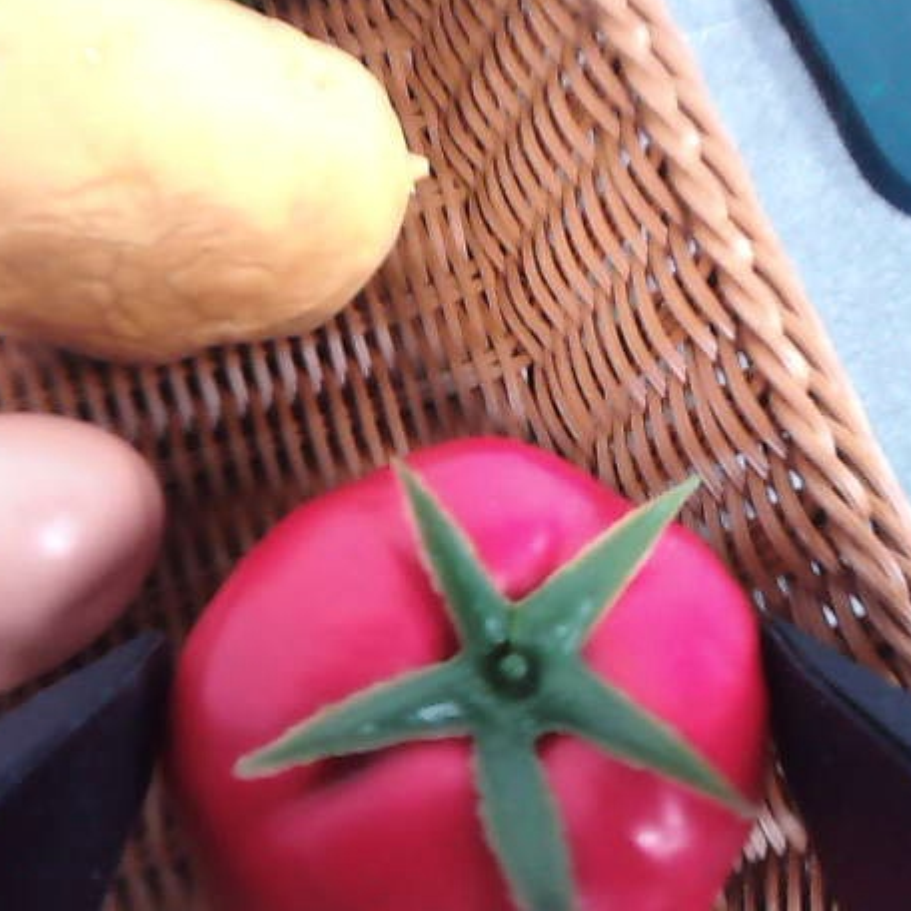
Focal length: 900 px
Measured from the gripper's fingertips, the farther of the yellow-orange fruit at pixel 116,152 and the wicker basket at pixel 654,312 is the yellow-orange fruit.
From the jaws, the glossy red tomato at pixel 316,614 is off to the left as seen in the photo.
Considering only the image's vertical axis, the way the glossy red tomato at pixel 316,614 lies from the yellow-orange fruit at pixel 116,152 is down.
